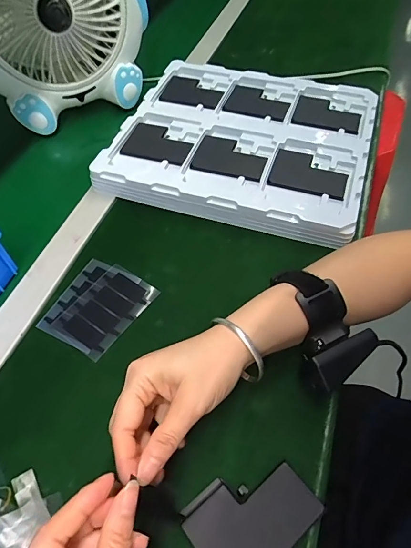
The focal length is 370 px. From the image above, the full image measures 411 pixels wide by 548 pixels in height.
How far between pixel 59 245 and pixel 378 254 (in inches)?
13.47

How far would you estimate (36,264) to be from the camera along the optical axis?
0.418m

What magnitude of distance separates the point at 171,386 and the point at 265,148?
1.136 feet

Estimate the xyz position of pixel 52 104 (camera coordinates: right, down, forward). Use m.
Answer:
(-0.222, -0.247, 0.545)

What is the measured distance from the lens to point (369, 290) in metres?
0.344

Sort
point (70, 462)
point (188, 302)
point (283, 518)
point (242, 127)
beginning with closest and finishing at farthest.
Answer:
point (283, 518) < point (70, 462) < point (188, 302) < point (242, 127)

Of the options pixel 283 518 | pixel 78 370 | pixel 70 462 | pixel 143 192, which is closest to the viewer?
pixel 283 518

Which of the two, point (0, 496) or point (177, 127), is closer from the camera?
point (0, 496)

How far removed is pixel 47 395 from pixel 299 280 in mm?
243

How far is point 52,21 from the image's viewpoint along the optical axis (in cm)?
46.2

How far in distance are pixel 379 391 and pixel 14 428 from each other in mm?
507

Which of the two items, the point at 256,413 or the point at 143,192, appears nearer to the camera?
the point at 256,413

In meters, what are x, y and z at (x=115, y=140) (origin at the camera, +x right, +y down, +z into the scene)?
(-0.119, -0.176, 0.496)

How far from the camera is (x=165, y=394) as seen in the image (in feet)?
0.858

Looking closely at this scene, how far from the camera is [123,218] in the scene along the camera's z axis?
46.5 centimetres

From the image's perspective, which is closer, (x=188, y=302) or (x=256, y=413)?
(x=256, y=413)

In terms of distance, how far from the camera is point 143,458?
24.5 cm

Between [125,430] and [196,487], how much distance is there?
85 millimetres

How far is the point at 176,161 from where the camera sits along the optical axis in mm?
476

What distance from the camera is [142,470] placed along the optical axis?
24.2cm

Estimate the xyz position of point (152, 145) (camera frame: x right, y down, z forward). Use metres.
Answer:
(-0.070, -0.170, 0.497)

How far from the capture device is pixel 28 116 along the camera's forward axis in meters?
0.531

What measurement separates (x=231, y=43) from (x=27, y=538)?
1066 millimetres
